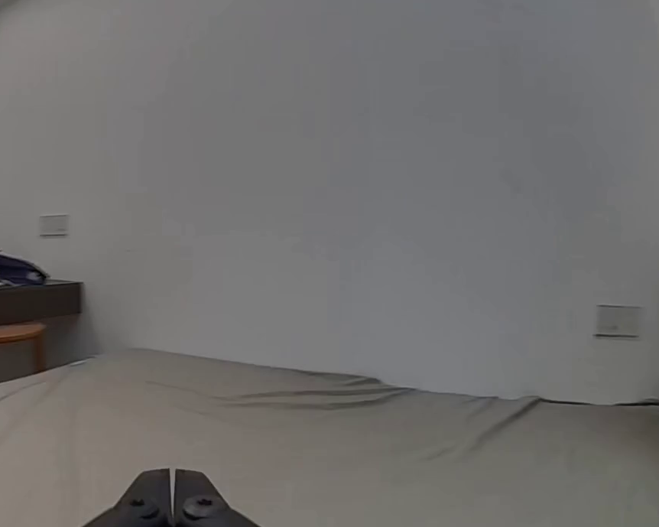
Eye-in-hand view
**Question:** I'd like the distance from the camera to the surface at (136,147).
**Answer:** Approx. 1.536m.

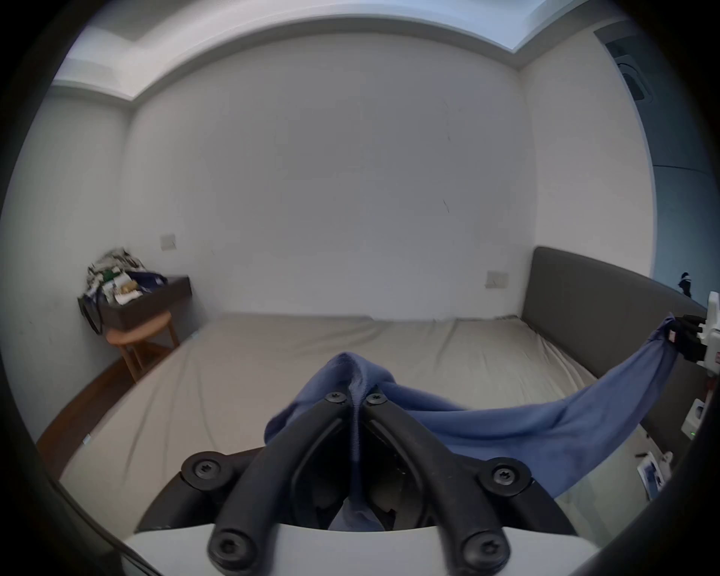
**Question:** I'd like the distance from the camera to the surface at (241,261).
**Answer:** Approx. 1.118m.

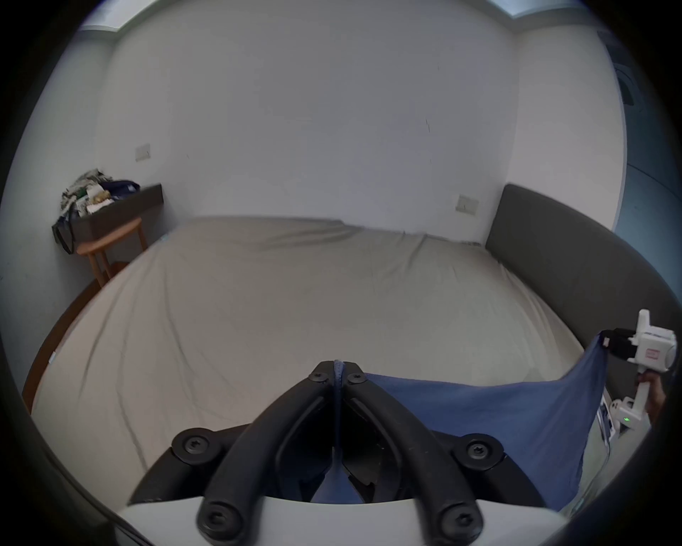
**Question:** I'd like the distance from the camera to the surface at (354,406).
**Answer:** Approx. 0.074m.

